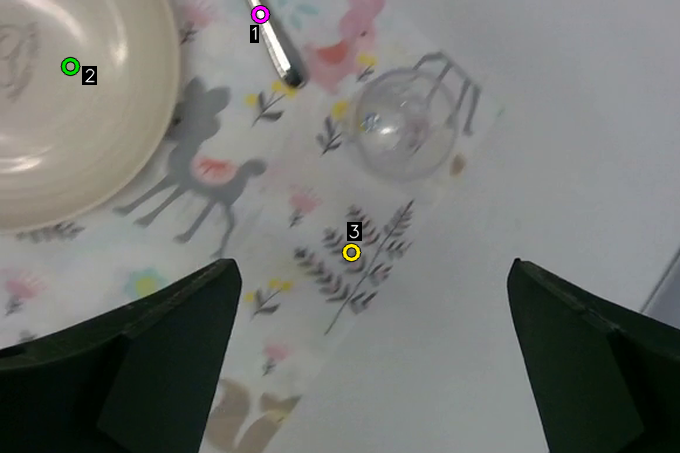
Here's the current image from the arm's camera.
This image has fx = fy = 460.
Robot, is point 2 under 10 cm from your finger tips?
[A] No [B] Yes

[A]

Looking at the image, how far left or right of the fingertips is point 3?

1.5 cm left

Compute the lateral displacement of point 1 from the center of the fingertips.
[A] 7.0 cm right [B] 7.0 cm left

[B]

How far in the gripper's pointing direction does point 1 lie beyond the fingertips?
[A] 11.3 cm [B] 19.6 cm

[B]

